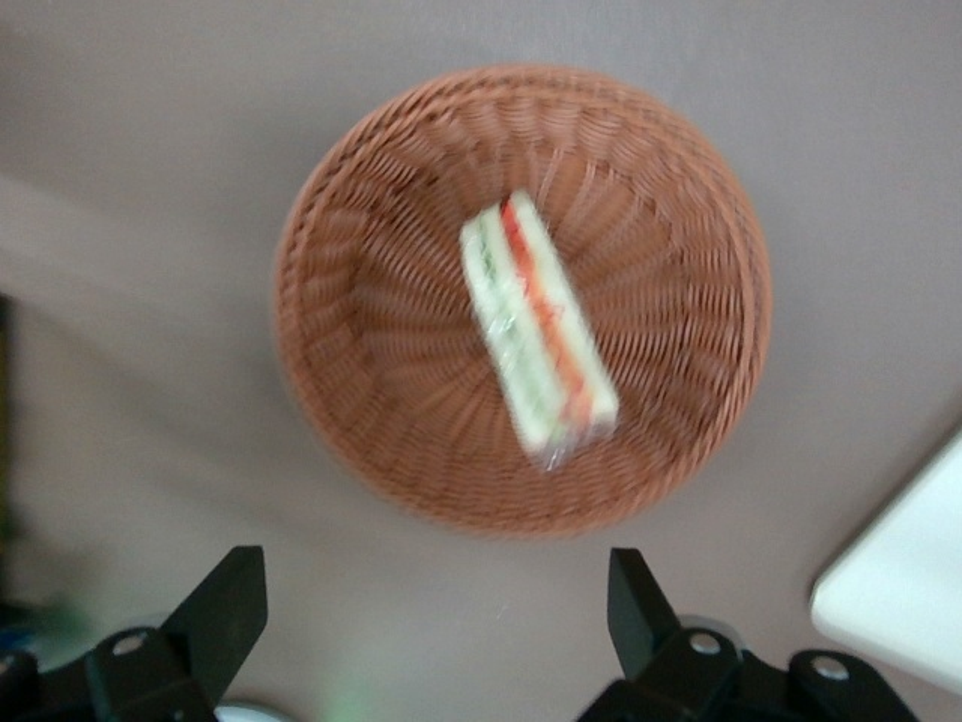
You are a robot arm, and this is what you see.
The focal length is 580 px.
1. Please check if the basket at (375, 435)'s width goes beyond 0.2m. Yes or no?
yes
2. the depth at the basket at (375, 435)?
40.4cm
